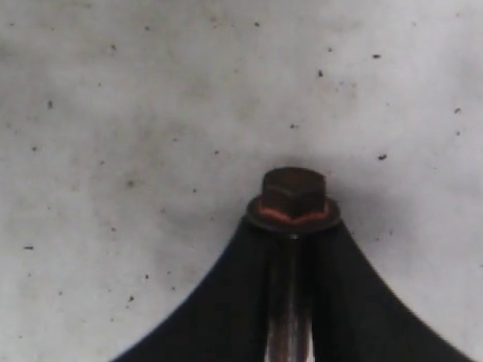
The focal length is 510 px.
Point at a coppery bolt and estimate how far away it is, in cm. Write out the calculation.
Location: (294, 190)
Edges: (262, 192), (325, 192)
Span in pixels = 325 - 262 = 63 px
True span ~ 1.4 cm
Distance from the camera = focal length * true span / span in pixels = 510 * 1.4 / 63 = 11.3 cm
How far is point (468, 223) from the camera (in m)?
0.132
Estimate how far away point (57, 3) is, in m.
0.119
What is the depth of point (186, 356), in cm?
6.4
